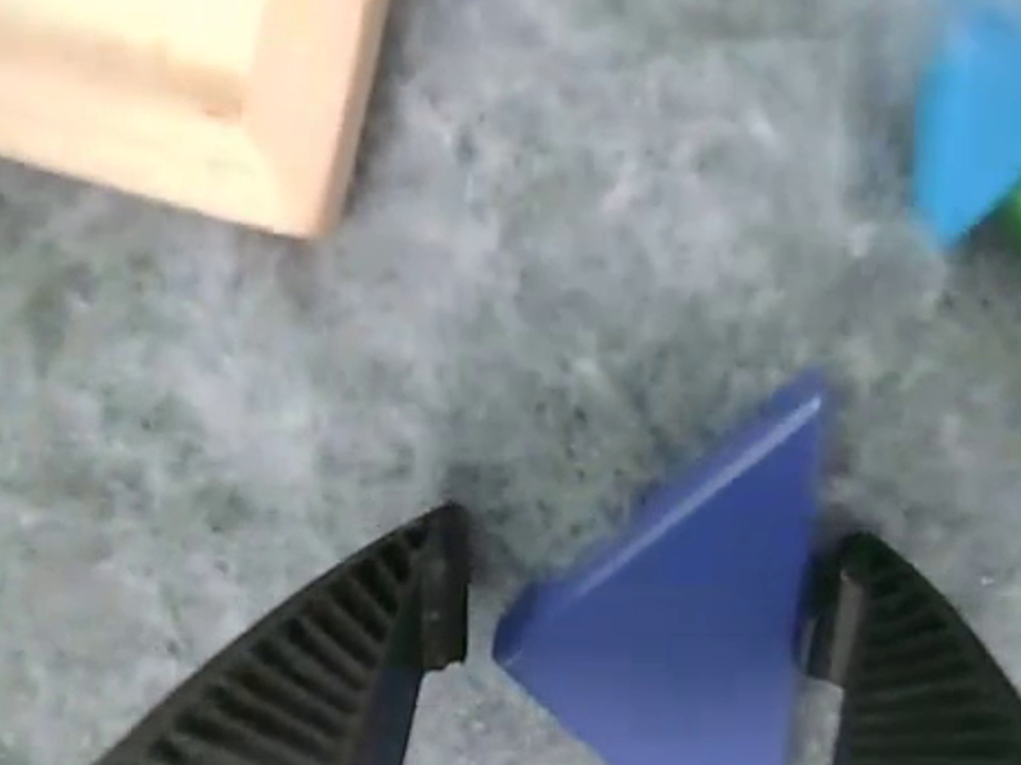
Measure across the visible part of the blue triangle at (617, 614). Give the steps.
Actual size ~ 3.2 cm
Endpoints: (516, 603), (797, 634)
Size in the image = sqrt((797 - 516)**2 + (634 - 603)**2) = 283 px
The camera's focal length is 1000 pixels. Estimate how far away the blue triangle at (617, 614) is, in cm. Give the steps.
Distance from the camera = focal length * actual size / size in the image = 1000 * 3.2 / 283 = 11.3 cm
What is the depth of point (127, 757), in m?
0.083
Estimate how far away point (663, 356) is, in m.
0.108
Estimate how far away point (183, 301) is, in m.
0.109
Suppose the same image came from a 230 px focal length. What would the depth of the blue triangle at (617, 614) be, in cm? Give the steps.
Distance from the camera = focal length * actual size / size in the image = 230 * 3.2 / 283 = 2.6 cm
